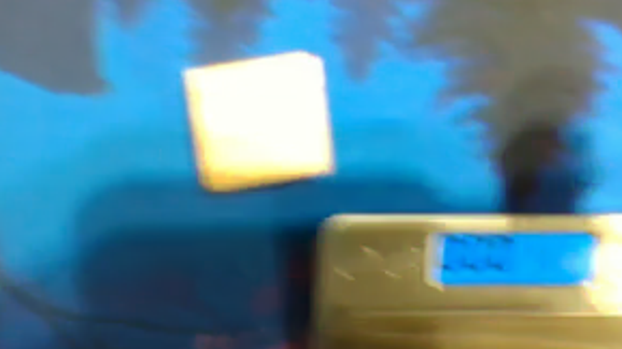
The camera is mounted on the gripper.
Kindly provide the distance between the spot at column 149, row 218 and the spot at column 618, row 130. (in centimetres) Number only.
13.1

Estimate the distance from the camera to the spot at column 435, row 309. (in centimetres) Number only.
26.4

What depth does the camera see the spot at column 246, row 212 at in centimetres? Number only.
26.6

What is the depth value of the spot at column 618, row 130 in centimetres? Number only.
27.5

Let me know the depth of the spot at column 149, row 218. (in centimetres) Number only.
26.3

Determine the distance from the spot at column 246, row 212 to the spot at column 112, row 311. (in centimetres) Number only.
4.6

